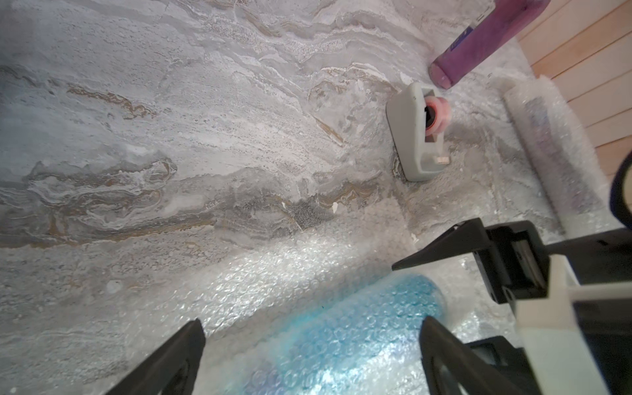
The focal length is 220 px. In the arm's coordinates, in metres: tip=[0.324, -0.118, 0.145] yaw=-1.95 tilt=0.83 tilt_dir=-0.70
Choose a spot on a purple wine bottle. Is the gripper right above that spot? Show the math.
Purple wine bottle: at (479, 44)
Where the gripper would land: (266, 299)
Offset right in the image: about 0.279 m
Offset up in the image: about 0.322 m
Image right, in the arm's axes = (cos(yaw), sin(yaw)) = (cos(-1.95), sin(-1.95)) = (-0.370, -0.929)
Image up, in the arm's axes = (-sin(yaw), cos(yaw)) = (0.929, -0.370)
Move = offset right * image right + offset up * image up = 0.279 * (-0.370, -0.929) + 0.322 * (0.929, -0.370) = (0.196, -0.378) m
Target = tip + move = (0.324, -0.118) + (0.196, -0.378) = (0.520, -0.496) m
Length of the move = sqrt(0.196^2 + (-0.378)^2) = 0.426 m
Lined up (within 0.02 m)? 0.426 >= 0.02, so no
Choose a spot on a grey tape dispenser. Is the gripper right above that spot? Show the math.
Grey tape dispenser: at (417, 133)
Where the gripper would land: (266, 299)
Offset right in the image: about 0.176 m
Offset up in the image: about 0.184 m
Image right, in the arm's axes = (cos(yaw), sin(yaw)) = (cos(-1.95), sin(-1.95)) = (-0.370, -0.929)
Image up, in the arm's axes = (-sin(yaw), cos(yaw)) = (0.929, -0.370)
Move = offset right * image right + offset up * image up = 0.176 * (-0.370, -0.929) + 0.184 * (0.929, -0.370) = (0.106, -0.232) m
Target = tip + move = (0.324, -0.118) + (0.106, -0.232) = (0.430, -0.350) m
Length of the move = sqrt(0.106^2 + (-0.232)^2) = 0.255 m
Lined up (within 0.02 m)? 0.255 >= 0.02, so no
